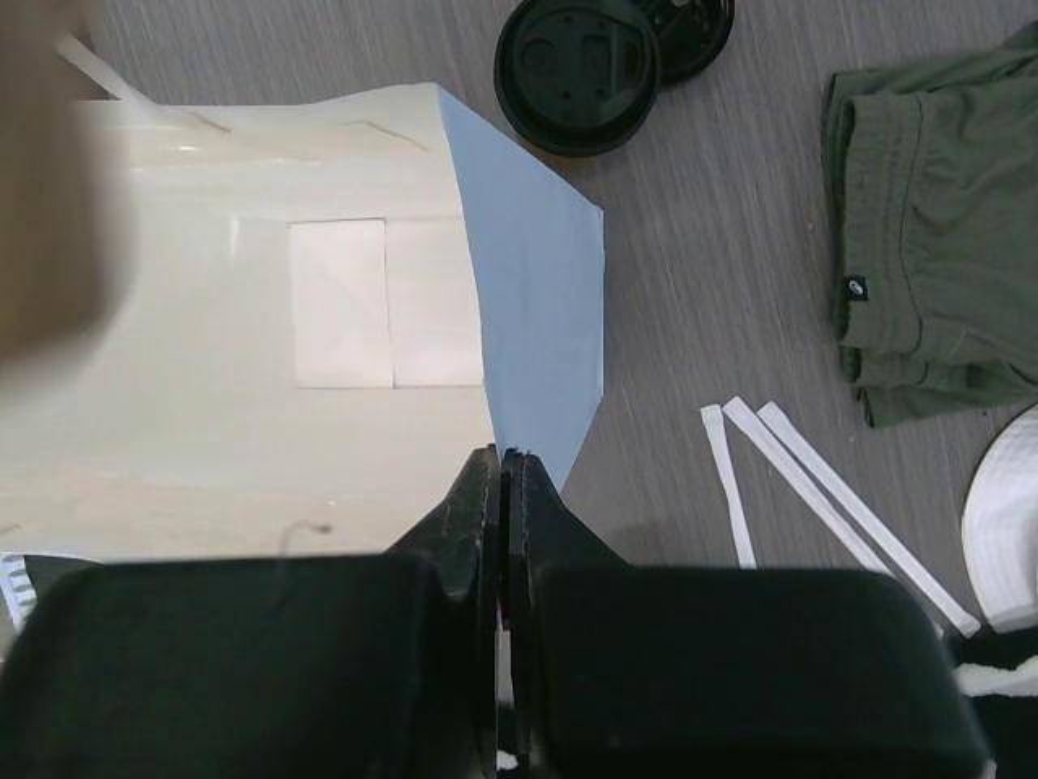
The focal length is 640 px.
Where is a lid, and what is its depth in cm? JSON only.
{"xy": [578, 68], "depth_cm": 32.4}
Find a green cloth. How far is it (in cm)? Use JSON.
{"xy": [931, 138], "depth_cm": 40.6}
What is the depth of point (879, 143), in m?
0.400
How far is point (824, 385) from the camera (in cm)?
45.1
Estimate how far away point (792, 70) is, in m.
0.429
